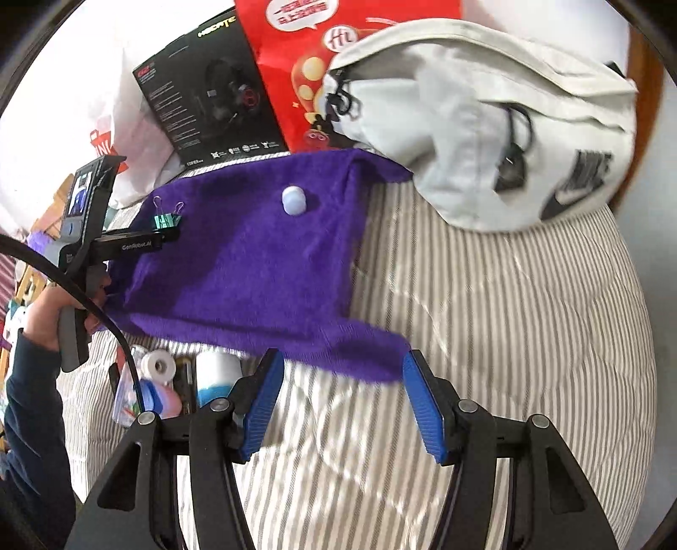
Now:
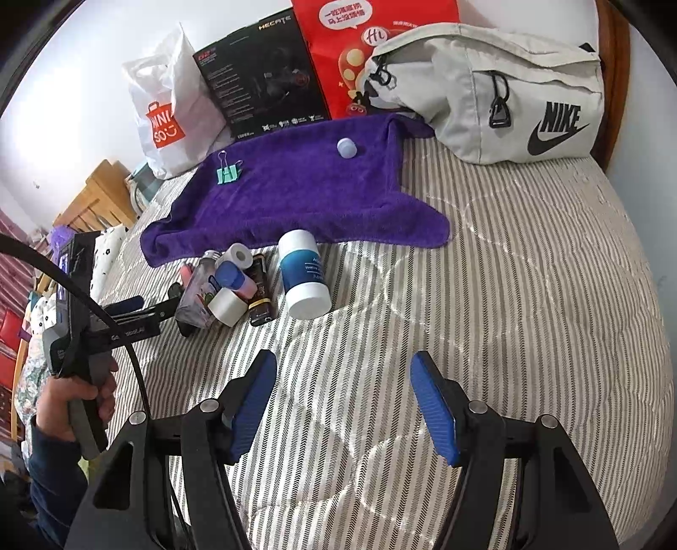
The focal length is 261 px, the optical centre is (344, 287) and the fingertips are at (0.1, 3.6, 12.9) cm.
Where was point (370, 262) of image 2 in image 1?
[303, 394]
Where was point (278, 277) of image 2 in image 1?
[199, 399]
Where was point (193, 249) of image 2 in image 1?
[125, 330]
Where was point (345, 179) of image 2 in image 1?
[286, 253]
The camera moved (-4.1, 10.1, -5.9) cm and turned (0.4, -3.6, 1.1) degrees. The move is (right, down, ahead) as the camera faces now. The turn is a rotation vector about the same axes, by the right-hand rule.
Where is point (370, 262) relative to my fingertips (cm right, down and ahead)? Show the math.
Same point in image 1: (303, 394)
Lens distortion: small
With the camera's turn undone = (303, 394) rotated by (-0.4, 3.6, -1.1) degrees = (322, 396)
Parallax in y = 396 − 262 = 134 px
Pixels from centre = 396 − 287 = 109 px
Depth = (focal length × move down − pixels from centre × move ahead) ÷ parallax = (261 × 10.1 − 109 × (-5.9)) ÷ 134 = (2636.1 − (-643.1)) ÷ 134 = 3279.2 ÷ 134 = 24.5 cm
Right of the camera = (x − centre x) × depth ÷ focal length = (370 − 344) × 24.5 ÷ 261 = 2.4 cm
Down from the camera = (y − centre y) × depth ÷ focal length = (262 − 287) × 24.5 ÷ 261 = -2.3 cm
From the fingertips = (right, down, depth) − fingertips = (2.4, -2.3, 24.5) − (0.1, 3.6, 12.9) = (2.3, -5.9, 11.6) cm
Is that point where the fingertips would close? no
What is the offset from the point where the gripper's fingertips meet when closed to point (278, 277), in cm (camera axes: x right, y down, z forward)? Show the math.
Same point in image 1: (199, 399)
Lens distortion: too large to triangulate
Depth by eye ≈ 25.2 cm
Right of the camera = (x − centre x) × depth ÷ focal length = (278 − 344) × 25.2 ÷ 261 = -6.4 cm
Down from the camera = (y − centre y) × depth ÷ focal length = (277 − 287) × 25.2 ÷ 261 = -1.0 cm
From the fingertips = (right, down, depth) − fingertips = (-6.4, -1.0, 25.2) − (0.1, 3.6, 12.9) = (-6.5, -4.6, 12.3) cm
Is that point where the fingertips would close? no
